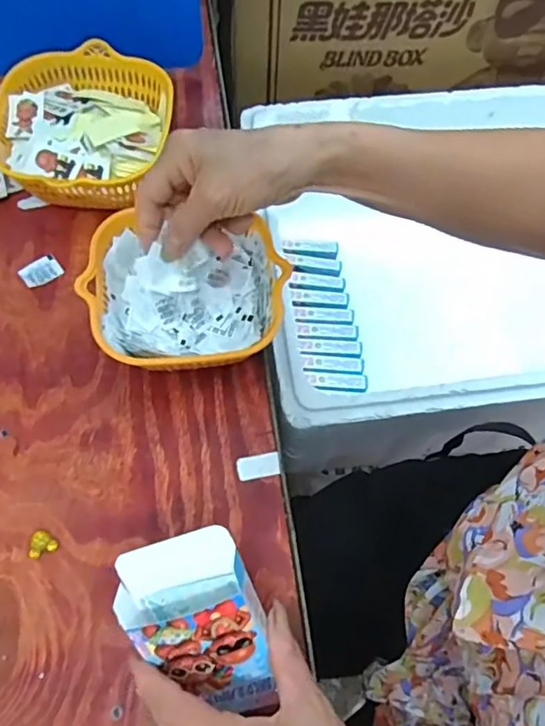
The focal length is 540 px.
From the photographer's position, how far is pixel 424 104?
0.683 meters

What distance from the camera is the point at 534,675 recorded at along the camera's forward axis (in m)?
0.246

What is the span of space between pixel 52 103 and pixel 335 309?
0.396 m

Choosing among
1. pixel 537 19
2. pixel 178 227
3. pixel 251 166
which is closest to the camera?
pixel 251 166

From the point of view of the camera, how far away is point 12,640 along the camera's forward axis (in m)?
0.345

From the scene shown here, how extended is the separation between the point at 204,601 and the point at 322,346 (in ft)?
1.417

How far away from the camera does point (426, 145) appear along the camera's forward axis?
1.117ft

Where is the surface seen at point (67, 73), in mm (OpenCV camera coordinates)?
(-185, -261, 498)

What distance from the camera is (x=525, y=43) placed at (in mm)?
705

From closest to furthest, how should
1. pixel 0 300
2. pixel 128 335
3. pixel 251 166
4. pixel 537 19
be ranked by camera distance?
pixel 251 166 < pixel 128 335 < pixel 0 300 < pixel 537 19

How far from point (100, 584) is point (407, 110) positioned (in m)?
0.633

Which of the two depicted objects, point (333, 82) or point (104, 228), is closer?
point (104, 228)

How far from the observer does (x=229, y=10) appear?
0.648 metres

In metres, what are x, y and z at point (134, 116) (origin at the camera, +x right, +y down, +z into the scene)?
(-0.123, -0.219, 0.489)

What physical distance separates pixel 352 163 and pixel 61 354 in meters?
0.265

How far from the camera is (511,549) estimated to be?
0.802 ft

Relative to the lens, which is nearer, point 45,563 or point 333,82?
point 45,563

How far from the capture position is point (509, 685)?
0.264 m

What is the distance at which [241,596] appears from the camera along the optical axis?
0.905 feet

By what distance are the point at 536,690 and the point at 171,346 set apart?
30.7 centimetres

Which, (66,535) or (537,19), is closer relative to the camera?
(66,535)

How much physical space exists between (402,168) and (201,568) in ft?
0.880

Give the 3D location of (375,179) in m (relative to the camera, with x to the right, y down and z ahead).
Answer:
(0.065, -0.117, 0.348)
